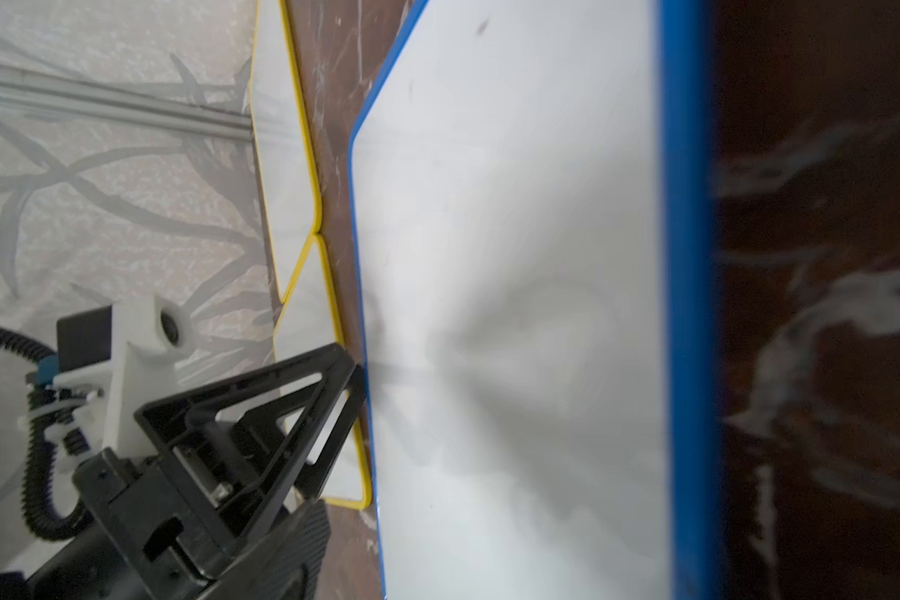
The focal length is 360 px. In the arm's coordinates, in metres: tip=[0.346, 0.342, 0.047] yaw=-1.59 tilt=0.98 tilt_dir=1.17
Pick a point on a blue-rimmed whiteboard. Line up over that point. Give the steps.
Blue-rimmed whiteboard: pixel (482, 264)
Where the gripper would land: (561, 472)
Gap right in the picture ≈ -0.036 m
Gap up in the picture ≈ 0.060 m
Picture right, in the arm's axes = (cos(yaw), sin(yaw)) = (cos(-1.59), sin(-1.59)) = (-0.019, -1.000)
Picture up, in the arm's axes = (-sin(yaw), cos(yaw)) = (1.000, -0.019)
Move = gap right * picture right + gap up * picture up = -0.036 * (-0.019, -1.000) + 0.060 * (1.000, -0.019) = (0.061, 0.035) m
Goal = tip + move = (0.346, 0.342) + (0.061, 0.035) = (0.407, 0.377) m
Distance to move = sqrt(0.061^2 + 0.035^2) = 0.070 m
Lined up before the move (within 0.02 m)? 0.070 >= 0.02, so no
